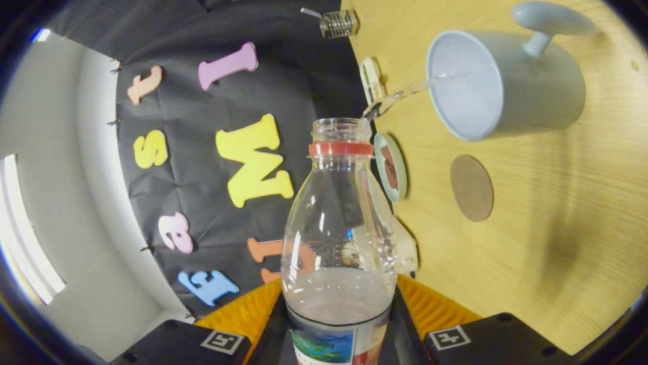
Could you tell me how far apart point x=149, y=253 and the round brown coaster seen at x=471, y=187 really are (centimetres)? No need to be exact. Spell it out. Answer: one hundred sixty-four centimetres
What's the distance from my viewpoint to the round brown coaster seen at x=471, y=187 (centimetres)? No need to be exact. Spell it out. Answer: twenty-nine centimetres
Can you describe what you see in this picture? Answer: I see a clear plastic bottle in front of me with liquid streaming between it and a pale grey mug, above a light wooden table, with colourful letters on a black backdrop.
Depth check: is point x=197, y=153 in front of the grey cup seen at x=506, y=84 from the camera's point of view? Return a boolean. Answer: false
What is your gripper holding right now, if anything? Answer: My gripper is holding a clear plastic bottle with a red ring around its neck.
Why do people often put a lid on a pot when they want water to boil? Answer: A lid traps heat and steam, so the water boils faster.
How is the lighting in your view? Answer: Bright and even indoor lighting.
